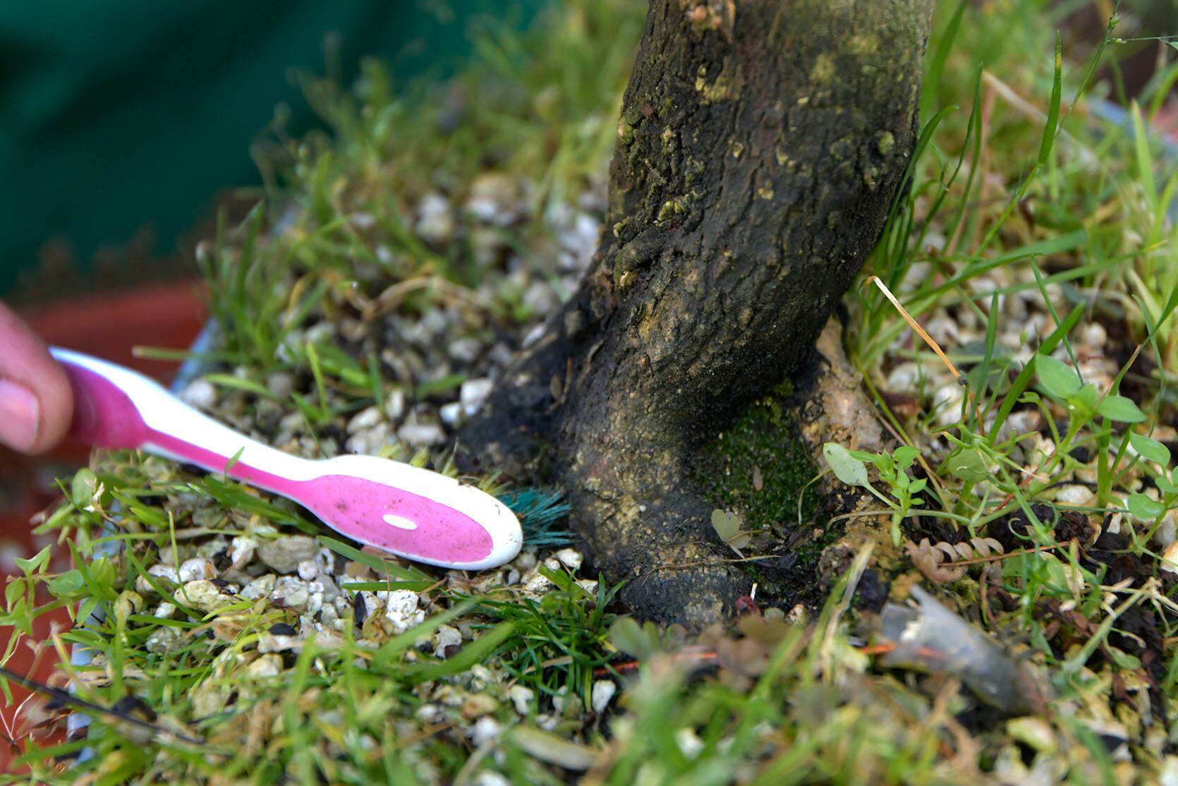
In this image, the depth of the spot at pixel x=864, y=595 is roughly 0.14 m.
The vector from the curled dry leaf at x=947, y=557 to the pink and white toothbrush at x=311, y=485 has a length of 0.09 m.
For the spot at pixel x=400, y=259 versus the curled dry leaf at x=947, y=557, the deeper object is the spot at pixel x=400, y=259.
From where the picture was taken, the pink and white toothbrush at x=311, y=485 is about 0.16 m away.
